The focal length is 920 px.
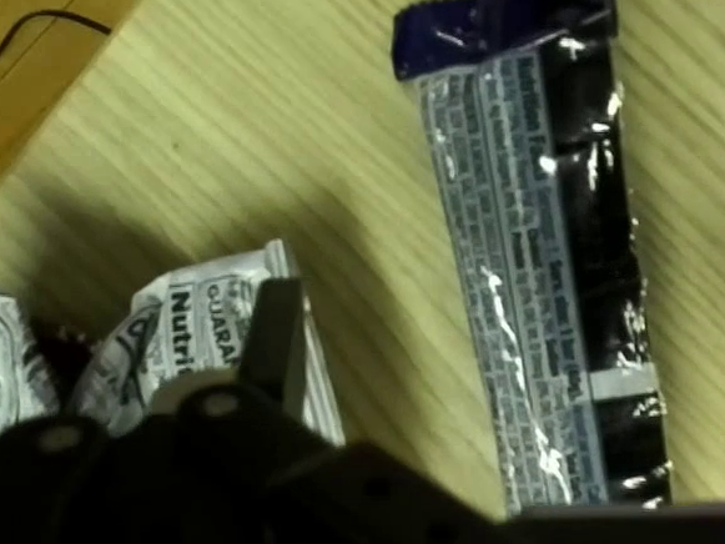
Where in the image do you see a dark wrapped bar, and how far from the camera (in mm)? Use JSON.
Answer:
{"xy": [557, 266], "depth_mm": 185}

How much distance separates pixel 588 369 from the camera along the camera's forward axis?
191mm

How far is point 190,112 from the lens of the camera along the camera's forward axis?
20.6 cm

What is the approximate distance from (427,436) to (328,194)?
0.205 ft

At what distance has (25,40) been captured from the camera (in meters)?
1.019

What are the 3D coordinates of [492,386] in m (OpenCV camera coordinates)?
(0.028, 0.025, 0.200)

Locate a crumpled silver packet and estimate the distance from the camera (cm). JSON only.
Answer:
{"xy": [197, 330], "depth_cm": 19.5}

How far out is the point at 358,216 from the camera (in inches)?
8.08

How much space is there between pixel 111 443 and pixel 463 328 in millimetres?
108

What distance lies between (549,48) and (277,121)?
0.207ft

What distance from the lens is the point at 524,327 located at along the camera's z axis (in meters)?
0.192

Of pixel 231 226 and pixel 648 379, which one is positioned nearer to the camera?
pixel 648 379

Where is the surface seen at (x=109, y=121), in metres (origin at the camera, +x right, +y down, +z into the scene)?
(-0.059, -0.035, 0.212)

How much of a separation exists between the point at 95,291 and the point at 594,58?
0.132m

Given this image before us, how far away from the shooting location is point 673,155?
0.185m

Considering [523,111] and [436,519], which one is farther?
[523,111]

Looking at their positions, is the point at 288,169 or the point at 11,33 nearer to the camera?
the point at 288,169

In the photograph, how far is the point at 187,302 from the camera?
0.643ft

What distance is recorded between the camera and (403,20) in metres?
0.184
